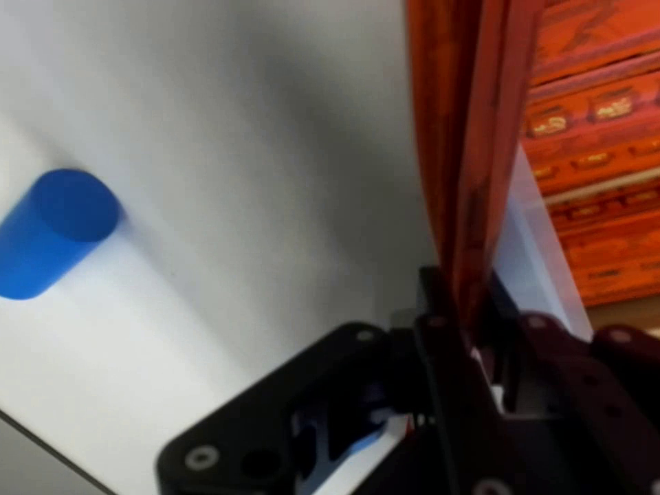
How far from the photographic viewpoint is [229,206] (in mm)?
184

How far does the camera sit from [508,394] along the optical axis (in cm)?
12.9

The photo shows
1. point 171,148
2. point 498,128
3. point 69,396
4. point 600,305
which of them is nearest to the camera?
point 498,128

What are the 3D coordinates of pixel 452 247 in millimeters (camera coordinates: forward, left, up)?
(147, -36, 0)

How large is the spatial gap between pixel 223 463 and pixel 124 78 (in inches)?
5.07

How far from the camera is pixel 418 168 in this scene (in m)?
0.15

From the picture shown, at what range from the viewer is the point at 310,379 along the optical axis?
4.08 inches

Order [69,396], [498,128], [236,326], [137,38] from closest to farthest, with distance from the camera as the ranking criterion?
[498,128]
[137,38]
[236,326]
[69,396]

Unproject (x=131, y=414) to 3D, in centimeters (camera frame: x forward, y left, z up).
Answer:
(30.9, 11.8, -10.0)

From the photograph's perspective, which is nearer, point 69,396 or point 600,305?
point 600,305

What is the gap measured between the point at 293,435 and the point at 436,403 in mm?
27

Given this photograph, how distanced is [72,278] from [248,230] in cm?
10.5

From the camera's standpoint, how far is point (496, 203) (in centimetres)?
13.6

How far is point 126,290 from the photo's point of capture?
0.768 feet

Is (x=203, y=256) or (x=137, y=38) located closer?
(x=137, y=38)

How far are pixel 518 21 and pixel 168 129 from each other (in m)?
0.11

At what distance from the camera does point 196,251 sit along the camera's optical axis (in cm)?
20.4

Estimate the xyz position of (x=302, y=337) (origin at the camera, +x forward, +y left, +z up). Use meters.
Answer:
(0.216, 0.012, -0.038)

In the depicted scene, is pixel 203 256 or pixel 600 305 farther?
pixel 600 305

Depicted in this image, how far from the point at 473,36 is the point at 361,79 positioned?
3.3 centimetres

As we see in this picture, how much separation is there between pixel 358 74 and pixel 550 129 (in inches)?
5.16

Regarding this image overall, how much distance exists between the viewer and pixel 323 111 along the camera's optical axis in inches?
5.89

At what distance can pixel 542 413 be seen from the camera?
0.10 metres
